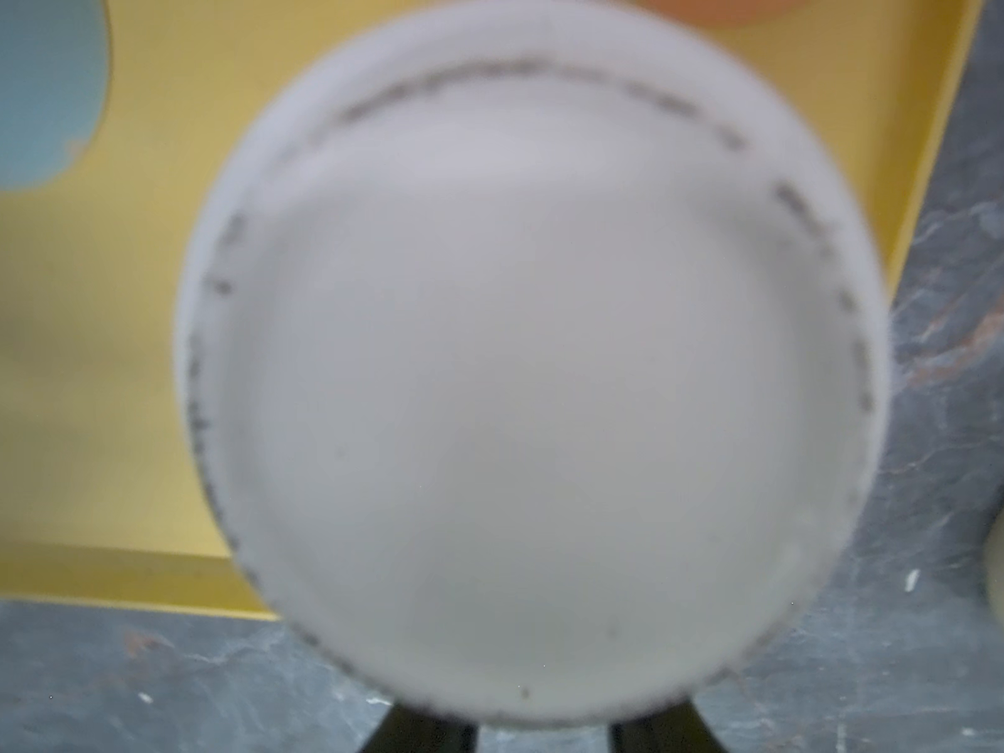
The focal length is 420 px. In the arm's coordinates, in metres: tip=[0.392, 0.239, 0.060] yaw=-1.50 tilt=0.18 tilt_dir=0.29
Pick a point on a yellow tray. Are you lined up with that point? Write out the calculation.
Yellow tray: at (80, 516)
Going straight down, the gripper lands at: (543, 491)
Error right in the image ~ -0.161 m
Error up in the image ~ -0.010 m
Image right, in the arm's axes = (cos(yaw), sin(yaw)) = (cos(-1.50), sin(-1.50)) = (0.071, -0.997)
Image up, in the arm's axes = (-sin(yaw), cos(yaw)) = (0.997, 0.071)
Move = error right * image right + error up * image up = -0.161 * (0.071, -0.997) + (-0.010) * (0.997, 0.071) = (-0.021, 0.160) m
Target = tip + move = (0.392, 0.239) + (-0.021, 0.160) = (0.371, 0.399) m
Length of the move = sqrt((-0.021)**2 + 0.160**2) = 0.161 m
Lined up (within 0.02 m)? 0.161 >= 0.02, so no
